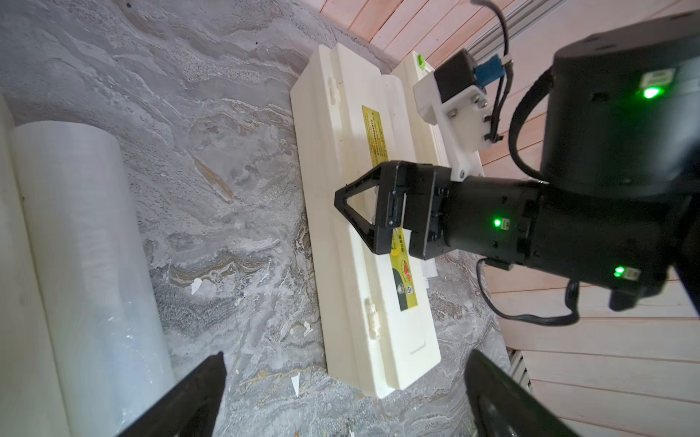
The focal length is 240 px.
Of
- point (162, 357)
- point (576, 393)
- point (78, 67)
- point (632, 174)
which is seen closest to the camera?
point (632, 174)

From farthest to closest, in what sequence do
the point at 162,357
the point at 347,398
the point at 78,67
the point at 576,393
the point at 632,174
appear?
the point at 576,393 → the point at 347,398 → the point at 78,67 → the point at 162,357 → the point at 632,174

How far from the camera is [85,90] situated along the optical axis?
19.0 centimetres

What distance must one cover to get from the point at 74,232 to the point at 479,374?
211 millimetres

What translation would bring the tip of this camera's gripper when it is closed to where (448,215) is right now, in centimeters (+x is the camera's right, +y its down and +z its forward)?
(7.8, -5.6, 8.7)

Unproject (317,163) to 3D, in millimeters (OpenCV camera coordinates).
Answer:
(-30, -63, 275)

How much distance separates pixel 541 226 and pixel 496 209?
0.03m

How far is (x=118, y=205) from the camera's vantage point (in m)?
0.16

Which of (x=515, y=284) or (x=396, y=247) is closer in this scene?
(x=396, y=247)

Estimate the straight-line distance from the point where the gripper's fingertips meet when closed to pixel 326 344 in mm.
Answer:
186

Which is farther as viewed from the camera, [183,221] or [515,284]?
[515,284]

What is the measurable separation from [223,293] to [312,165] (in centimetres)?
15.4

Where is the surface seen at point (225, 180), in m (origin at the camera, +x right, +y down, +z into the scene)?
(-0.117, -0.040, 0.243)

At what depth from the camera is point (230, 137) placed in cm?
25.6

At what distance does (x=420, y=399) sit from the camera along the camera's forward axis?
34.9cm

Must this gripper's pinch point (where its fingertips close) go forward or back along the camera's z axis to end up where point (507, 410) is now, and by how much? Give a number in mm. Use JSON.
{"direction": "back", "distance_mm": 26}

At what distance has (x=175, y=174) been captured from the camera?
0.22 meters

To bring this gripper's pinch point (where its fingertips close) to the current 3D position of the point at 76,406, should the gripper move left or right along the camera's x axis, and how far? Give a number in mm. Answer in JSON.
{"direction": "left", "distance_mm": 135}

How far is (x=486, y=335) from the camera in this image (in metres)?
0.52

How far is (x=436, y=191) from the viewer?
172mm

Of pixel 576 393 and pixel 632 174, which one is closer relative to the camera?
pixel 632 174

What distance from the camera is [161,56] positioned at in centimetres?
23.2

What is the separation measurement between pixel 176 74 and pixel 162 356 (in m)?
0.23

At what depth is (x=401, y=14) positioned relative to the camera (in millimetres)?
490

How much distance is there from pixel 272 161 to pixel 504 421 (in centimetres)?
27.4

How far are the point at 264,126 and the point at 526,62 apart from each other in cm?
64.4

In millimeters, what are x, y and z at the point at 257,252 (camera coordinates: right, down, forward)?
(-86, 28, 246)
